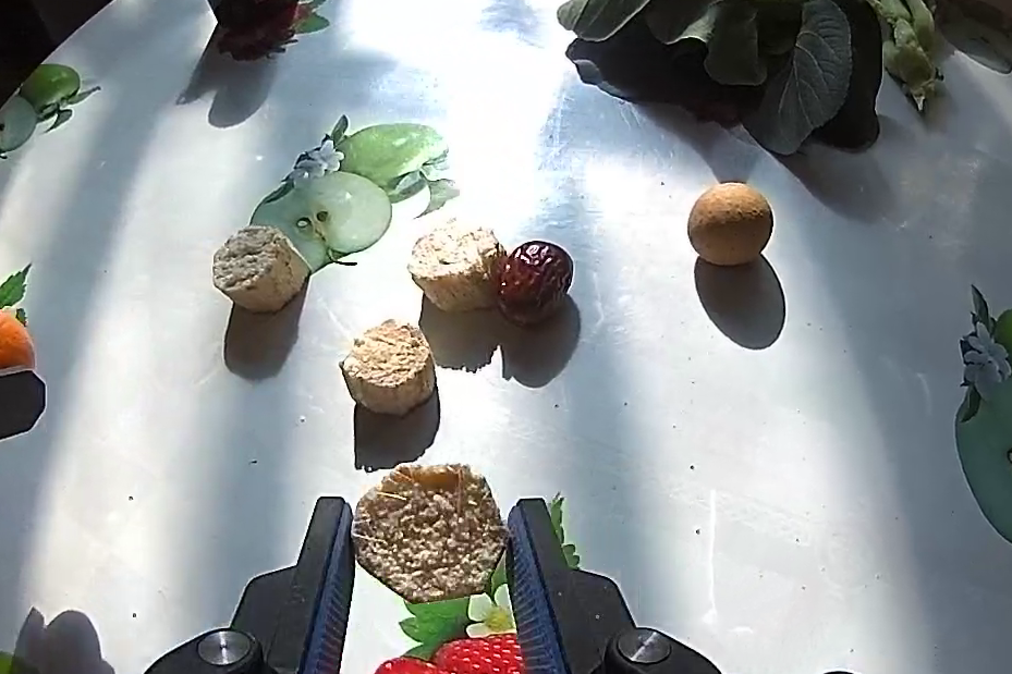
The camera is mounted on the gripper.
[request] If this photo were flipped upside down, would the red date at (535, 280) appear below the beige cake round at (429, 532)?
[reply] yes
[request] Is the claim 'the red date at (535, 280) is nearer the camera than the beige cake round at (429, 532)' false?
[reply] yes
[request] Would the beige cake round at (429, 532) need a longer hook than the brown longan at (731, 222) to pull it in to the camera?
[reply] no
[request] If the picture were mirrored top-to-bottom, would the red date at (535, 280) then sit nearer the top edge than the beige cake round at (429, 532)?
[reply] no
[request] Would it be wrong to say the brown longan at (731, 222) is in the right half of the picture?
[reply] no
